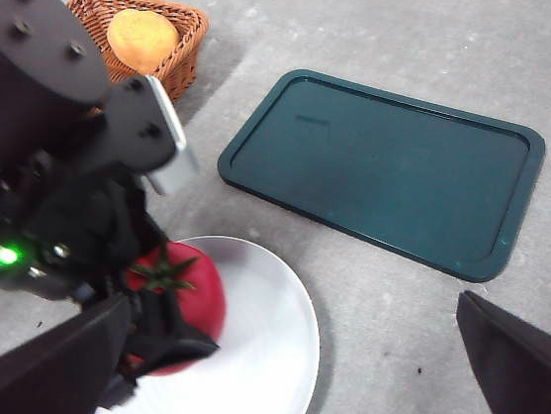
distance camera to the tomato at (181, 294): 26.3 centimetres.
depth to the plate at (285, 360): 32.0 centimetres.
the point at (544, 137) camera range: 39.6 centimetres.
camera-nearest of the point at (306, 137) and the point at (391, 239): The point at (391, 239).
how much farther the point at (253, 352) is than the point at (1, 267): 13.7 centimetres.
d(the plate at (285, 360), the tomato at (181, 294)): 10.2 centimetres.
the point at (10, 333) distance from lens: 37.4 centimetres.
